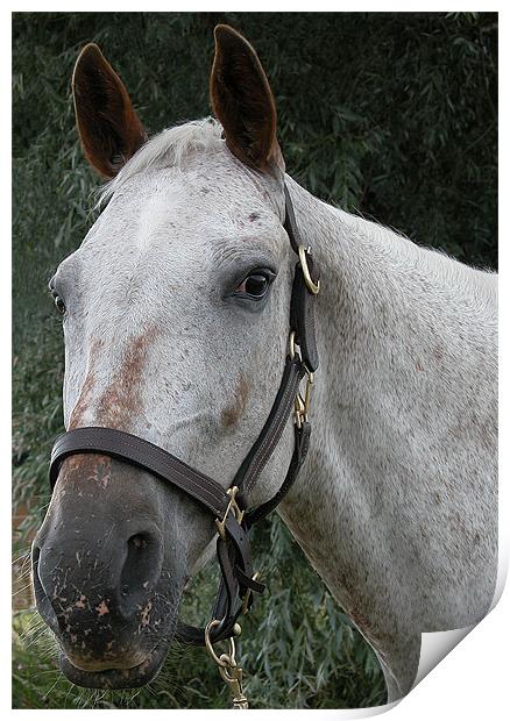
What depth would a depth sensor at the camera report for the white horse? Relative to the camera, the white horse sits at a depth of 4.8 feet.
Would the metal ring near (213, 655) make it through a 0.2 feet-wide passage? yes
Between the metal ring near (213, 655) and the white horse near (225, 370), how far is it? The straight-line distance between the white horse near (225, 370) and the metal ring near (213, 655) is 1.1 feet.
Depth estimate for the metal ring near (213, 655), please. From where the picture was taken, the metal ring near (213, 655) is about 4.9 feet away.
